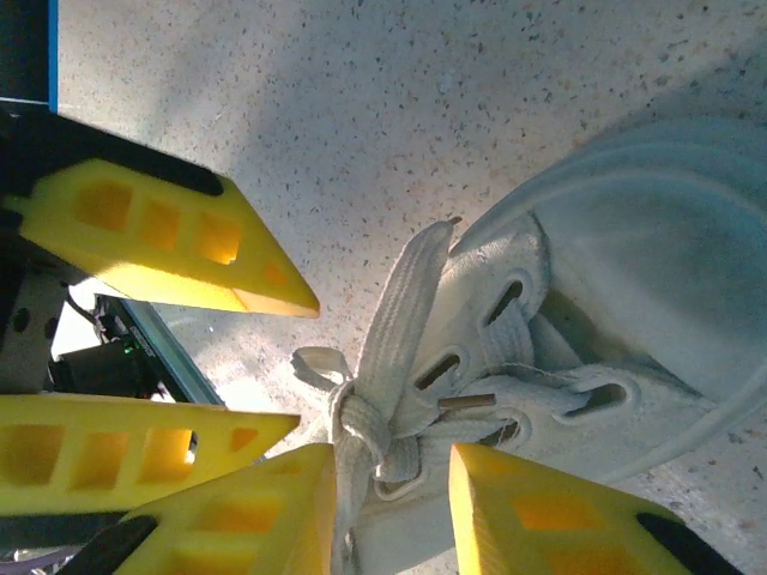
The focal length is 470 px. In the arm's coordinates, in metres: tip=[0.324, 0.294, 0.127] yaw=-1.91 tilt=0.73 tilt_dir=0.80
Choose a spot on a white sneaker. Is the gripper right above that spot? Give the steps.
White sneaker: at (592, 318)
Going straight down, the gripper lands at: (508, 388)
Offset right in the image ~ 0.017 m
Offset up in the image ~ 0.020 m
Image right, in the arm's axes = (cos(yaw), sin(yaw)) = (cos(-1.91), sin(-1.91)) = (-0.333, -0.943)
Image up, in the arm's axes = (-sin(yaw), cos(yaw)) = (0.943, -0.333)
Move = offset right * image right + offset up * image up = 0.017 * (-0.333, -0.943) + 0.020 * (0.943, -0.333) = (0.013, -0.023) m
Goal = tip + move = (0.324, 0.294) + (0.013, -0.023) = (0.337, 0.271) m
Length of the move = sqrt(0.013**2 + (-0.023)**2) = 0.026 m
Lined up (within 0.02 m)? 0.026 >= 0.02, so no
